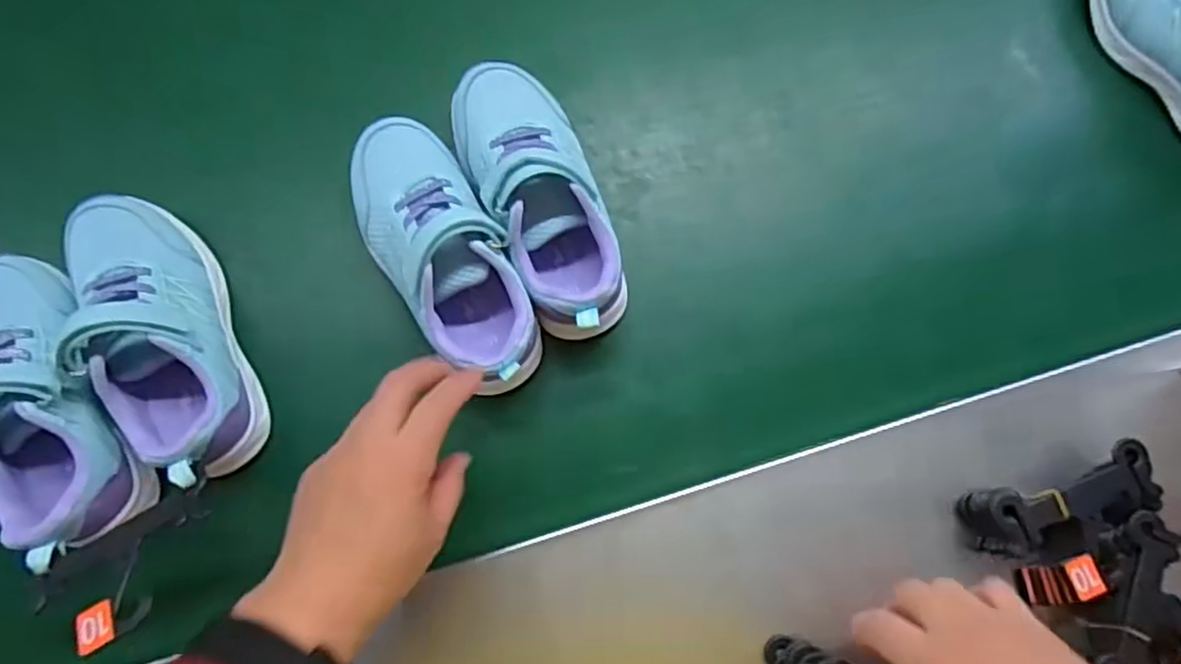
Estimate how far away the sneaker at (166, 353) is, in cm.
42.3
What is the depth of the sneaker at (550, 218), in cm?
45.4
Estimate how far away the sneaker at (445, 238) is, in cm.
44.3
